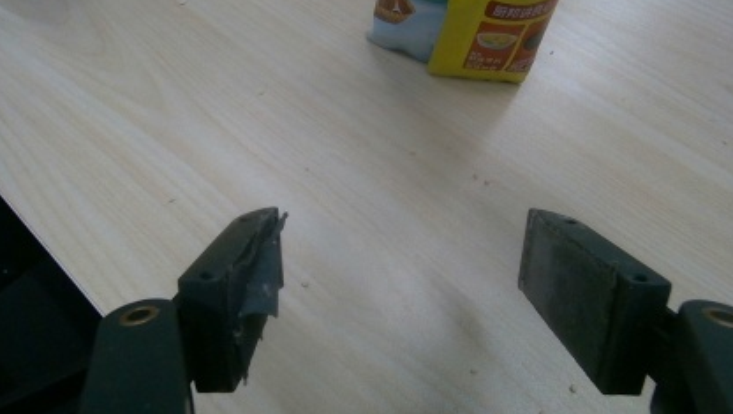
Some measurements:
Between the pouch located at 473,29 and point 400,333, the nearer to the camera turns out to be point 400,333.
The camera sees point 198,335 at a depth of 0.065 m.
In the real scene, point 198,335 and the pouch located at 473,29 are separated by 0.138 m, point to point.
